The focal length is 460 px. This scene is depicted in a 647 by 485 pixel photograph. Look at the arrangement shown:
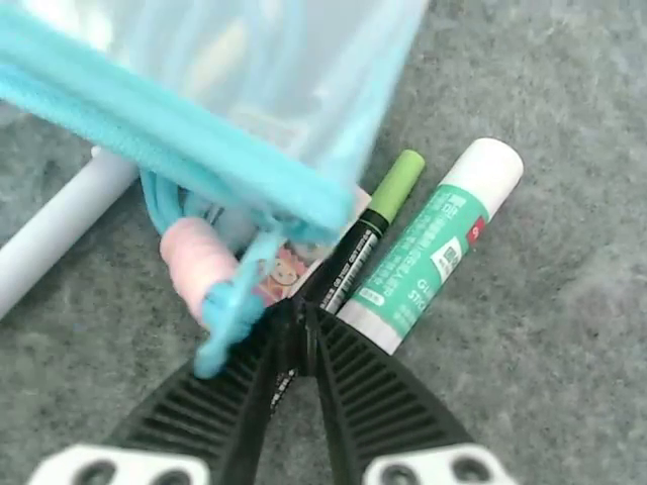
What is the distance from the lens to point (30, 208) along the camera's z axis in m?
0.134

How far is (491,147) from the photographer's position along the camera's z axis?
0.144 m

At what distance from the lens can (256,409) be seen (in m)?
0.093

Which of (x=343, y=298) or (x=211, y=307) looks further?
(x=343, y=298)

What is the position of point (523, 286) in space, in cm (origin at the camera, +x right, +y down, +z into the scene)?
(6.8, 1.6, 15.4)

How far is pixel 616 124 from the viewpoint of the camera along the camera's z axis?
170 millimetres

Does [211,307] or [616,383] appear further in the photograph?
[616,383]

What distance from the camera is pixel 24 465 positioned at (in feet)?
0.405

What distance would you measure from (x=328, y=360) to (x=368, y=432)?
0.90 inches

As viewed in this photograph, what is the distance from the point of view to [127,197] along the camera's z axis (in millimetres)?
138

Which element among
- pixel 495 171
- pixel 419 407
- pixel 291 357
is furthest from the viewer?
pixel 495 171

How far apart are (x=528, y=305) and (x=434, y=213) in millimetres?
49

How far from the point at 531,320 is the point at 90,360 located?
13.7 centimetres

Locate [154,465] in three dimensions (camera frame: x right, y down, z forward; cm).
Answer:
(-2.5, 3.5, 7.1)

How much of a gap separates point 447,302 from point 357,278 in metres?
0.032

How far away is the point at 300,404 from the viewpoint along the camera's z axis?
0.135m

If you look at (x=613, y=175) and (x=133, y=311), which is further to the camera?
(x=613, y=175)

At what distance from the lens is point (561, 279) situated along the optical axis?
157mm

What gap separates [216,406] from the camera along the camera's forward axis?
0.293 feet

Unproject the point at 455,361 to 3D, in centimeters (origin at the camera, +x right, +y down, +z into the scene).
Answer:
(4.3, 3.9, 14.6)

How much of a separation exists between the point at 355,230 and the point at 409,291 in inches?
1.00

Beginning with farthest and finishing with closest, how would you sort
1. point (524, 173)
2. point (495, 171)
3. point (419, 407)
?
1. point (524, 173)
2. point (495, 171)
3. point (419, 407)
